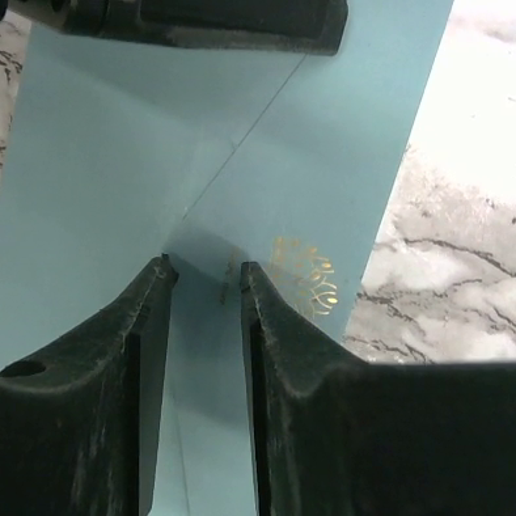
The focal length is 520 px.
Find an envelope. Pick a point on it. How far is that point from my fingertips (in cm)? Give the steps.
Where the fingertips would meet: pixel (209, 275), depth ≈ 14.9 cm
Envelope: pixel (223, 159), depth ≈ 14.8 cm
Ahead = object depth - fingertip depth = 14.8 - 14.9 = -0.1 cm
Right of the fingertips ≈ 0.4 cm
Down from the fingertips ≈ -3.3 cm
Distance = √(ahead² + right² + down²) = √((-0.1)² + 0.4² + (-3.3)²) = 3.3 cm
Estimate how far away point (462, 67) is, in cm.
14.2
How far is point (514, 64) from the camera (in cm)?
14.2
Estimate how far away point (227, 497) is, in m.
0.165
